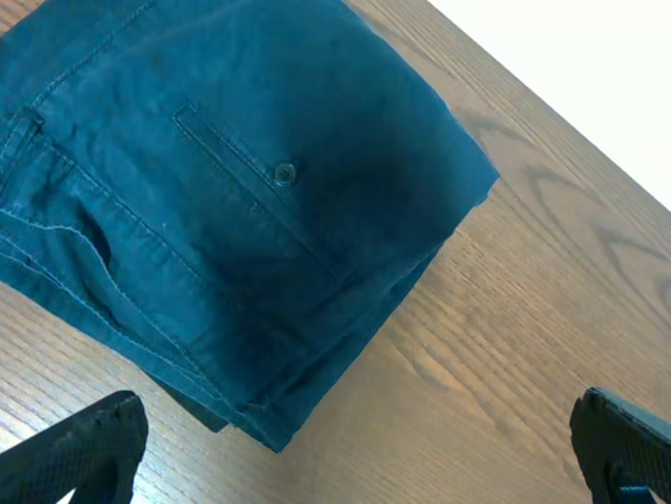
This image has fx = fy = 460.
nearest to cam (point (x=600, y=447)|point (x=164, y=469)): point (x=600, y=447)
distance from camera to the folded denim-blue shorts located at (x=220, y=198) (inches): 10.5
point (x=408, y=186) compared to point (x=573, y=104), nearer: point (x=408, y=186)
